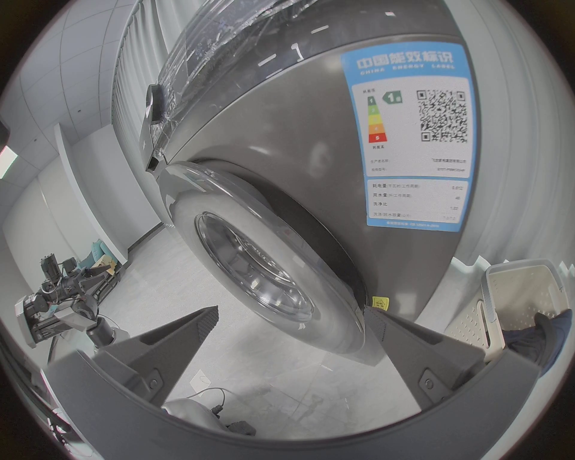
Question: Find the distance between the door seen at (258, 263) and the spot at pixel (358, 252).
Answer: The door seen at (258, 263) and the spot at pixel (358, 252) are 394 mm apart.

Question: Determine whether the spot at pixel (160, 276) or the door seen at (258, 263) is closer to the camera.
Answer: Of the spot at pixel (160, 276) and the door seen at (258, 263), the lower depth value goes to the door seen at (258, 263).

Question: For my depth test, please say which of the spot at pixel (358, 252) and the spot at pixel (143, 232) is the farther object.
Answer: Comparing how far the spot at pixel (358, 252) and the spot at pixel (143, 232) are from the camera, the farther is the spot at pixel (143, 232).

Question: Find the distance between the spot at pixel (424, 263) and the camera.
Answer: The estimated depth of the spot at pixel (424, 263) from the camera is 98 mm.

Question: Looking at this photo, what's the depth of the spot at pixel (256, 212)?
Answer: Seen from the camera, the spot at pixel (256, 212) lies at a depth of 107 mm.

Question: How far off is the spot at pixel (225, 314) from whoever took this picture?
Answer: The spot at pixel (225, 314) appears at a camera distance of 780 mm.

